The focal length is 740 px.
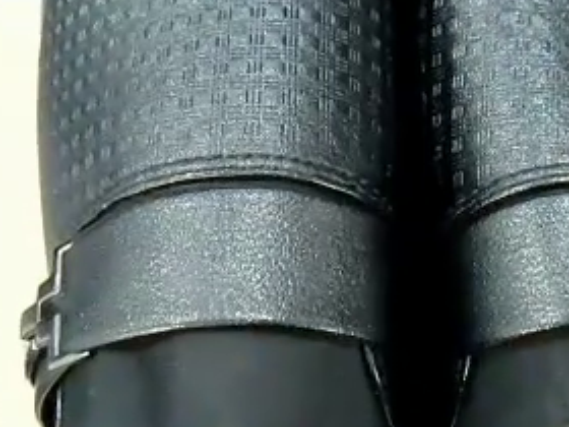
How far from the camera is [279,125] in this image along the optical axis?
0.386ft

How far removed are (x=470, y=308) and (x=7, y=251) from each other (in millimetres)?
234

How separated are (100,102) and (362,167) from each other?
0.047 m

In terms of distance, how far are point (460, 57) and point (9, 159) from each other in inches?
9.00

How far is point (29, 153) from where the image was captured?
0.986ft

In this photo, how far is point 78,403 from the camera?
113 millimetres

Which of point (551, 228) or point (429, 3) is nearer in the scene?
point (551, 228)

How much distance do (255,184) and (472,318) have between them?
40 mm

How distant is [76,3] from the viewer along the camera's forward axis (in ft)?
0.435

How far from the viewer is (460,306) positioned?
117mm

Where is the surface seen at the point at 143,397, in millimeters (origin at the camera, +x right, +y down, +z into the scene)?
(-21, 27, 105)

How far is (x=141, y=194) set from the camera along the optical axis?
0.119 meters

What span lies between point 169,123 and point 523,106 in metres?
0.058

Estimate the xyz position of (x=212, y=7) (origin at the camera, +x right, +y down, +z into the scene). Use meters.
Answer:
(-0.013, -0.035, 0.122)

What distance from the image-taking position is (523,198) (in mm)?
113

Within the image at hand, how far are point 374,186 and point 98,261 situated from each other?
0.155 ft

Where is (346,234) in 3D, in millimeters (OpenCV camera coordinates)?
(10, 3, 116)

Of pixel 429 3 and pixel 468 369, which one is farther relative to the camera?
pixel 429 3

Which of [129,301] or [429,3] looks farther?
[429,3]

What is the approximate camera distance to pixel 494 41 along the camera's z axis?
0.399ft

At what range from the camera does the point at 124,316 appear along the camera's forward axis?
0.366 ft
